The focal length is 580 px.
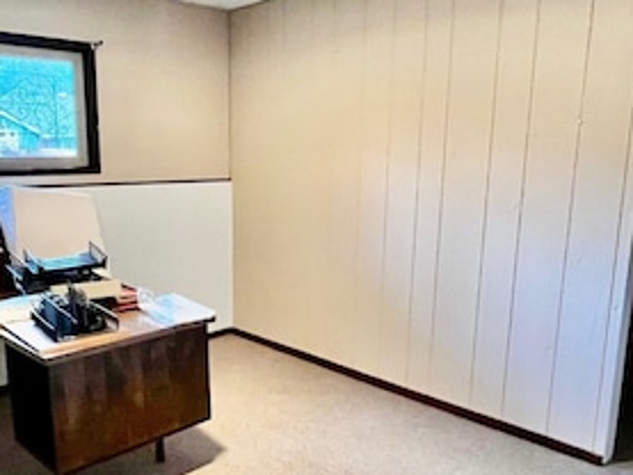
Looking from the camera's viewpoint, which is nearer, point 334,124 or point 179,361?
point 179,361

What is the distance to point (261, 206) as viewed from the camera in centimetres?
421

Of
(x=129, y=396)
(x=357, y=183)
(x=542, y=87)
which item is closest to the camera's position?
(x=129, y=396)

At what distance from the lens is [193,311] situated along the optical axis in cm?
253

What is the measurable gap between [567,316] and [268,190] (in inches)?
83.3

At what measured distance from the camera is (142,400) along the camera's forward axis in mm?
2320

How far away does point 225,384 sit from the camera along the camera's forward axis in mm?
3529

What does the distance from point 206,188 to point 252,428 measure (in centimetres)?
191

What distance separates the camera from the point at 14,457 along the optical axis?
2.51 meters

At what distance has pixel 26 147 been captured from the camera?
3296 millimetres

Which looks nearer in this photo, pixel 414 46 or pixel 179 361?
pixel 179 361

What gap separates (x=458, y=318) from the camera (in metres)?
3.22

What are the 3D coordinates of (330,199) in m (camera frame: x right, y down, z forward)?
(0.06, -0.23, 3.77)

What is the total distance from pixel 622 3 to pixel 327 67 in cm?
160

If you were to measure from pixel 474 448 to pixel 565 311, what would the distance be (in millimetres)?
784

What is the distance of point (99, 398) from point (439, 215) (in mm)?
1993

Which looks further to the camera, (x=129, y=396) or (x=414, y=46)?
(x=414, y=46)

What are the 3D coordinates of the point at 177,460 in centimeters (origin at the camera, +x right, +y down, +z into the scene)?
(-66, 104, 259)

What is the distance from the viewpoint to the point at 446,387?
10.8 feet

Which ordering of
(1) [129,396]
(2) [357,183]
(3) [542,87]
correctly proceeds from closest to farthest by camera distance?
(1) [129,396] < (3) [542,87] < (2) [357,183]

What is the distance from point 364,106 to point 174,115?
1.34 meters

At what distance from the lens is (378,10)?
340cm

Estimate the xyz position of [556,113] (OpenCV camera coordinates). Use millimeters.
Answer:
(1052, -550, 2810)
